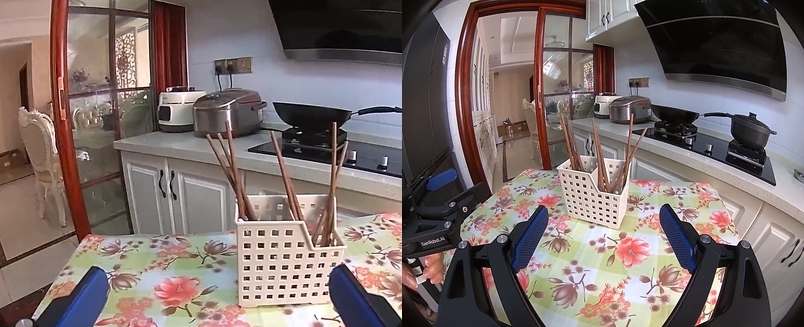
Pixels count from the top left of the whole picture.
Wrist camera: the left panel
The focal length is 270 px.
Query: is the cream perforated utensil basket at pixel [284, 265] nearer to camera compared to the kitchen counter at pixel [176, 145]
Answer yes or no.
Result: Yes.
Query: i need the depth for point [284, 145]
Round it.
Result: 96 cm.
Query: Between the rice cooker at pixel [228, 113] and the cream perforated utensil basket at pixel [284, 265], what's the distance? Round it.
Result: 90 cm.
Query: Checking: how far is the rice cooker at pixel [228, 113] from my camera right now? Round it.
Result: 115 cm.
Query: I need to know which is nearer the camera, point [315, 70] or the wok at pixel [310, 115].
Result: The wok at pixel [310, 115].
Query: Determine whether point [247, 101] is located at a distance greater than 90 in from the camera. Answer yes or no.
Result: No.
